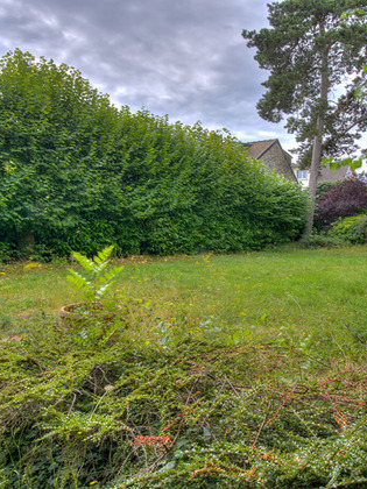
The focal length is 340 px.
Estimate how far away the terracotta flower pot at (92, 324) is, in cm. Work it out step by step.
Endpoints: (60, 324), (126, 324)
Physical span ~ 36.7 cm
Span in the image = 126 - 60 = 66 px
Depth = focal length * physical span / span in the image = 340 * 36.7 / 66 = 189.1 cm
